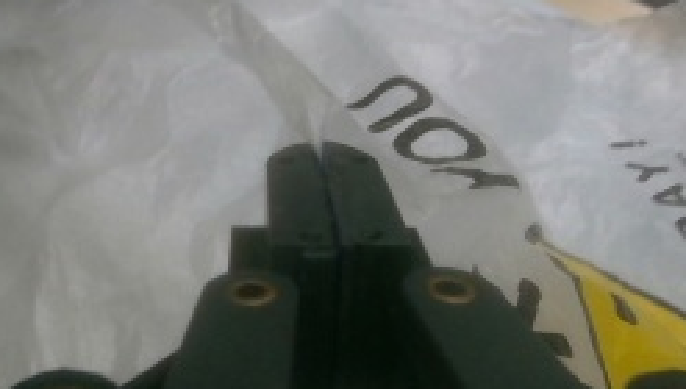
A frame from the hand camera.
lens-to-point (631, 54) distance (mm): 312
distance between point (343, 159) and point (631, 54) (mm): 255
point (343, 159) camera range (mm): 109
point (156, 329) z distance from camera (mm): 209
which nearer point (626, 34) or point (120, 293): point (120, 293)
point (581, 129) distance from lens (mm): 297
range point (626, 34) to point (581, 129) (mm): 60
